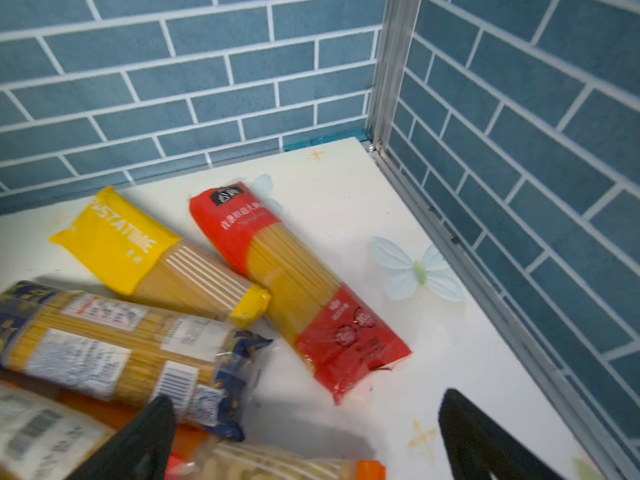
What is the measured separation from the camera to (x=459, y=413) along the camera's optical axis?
83 mm

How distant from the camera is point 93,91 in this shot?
32.4 cm

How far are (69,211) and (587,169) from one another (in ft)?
1.903

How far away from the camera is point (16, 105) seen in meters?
0.304

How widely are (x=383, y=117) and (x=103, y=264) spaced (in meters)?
0.465

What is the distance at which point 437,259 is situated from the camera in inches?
12.92

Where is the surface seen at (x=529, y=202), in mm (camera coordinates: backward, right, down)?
(-310, 223, -38)

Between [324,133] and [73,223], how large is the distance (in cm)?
39.2

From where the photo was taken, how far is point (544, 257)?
308 millimetres

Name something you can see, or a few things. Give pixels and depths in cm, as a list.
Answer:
- dark-blue [111,345]: 21.1 cm

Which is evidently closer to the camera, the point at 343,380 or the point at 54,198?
the point at 343,380

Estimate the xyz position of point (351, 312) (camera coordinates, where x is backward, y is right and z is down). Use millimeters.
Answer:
(-248, 28, 63)

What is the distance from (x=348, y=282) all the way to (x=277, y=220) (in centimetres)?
10.4

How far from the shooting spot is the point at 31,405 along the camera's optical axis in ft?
0.574

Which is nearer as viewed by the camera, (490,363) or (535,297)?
(490,363)

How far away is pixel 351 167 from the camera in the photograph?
421 millimetres

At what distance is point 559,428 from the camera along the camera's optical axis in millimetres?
237

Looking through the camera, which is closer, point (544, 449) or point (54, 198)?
point (544, 449)
